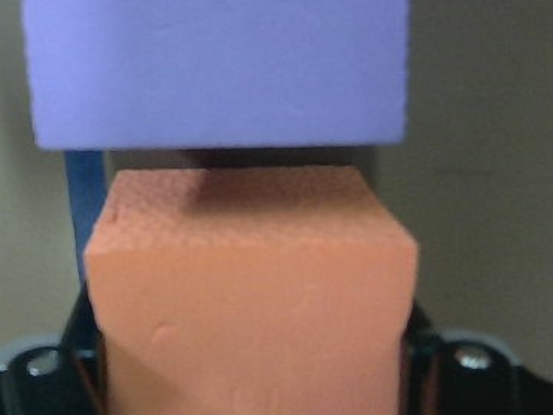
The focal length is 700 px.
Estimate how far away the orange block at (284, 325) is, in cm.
12.2
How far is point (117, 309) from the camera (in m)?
0.122
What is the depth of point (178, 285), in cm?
12.1
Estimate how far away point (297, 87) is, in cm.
10.8
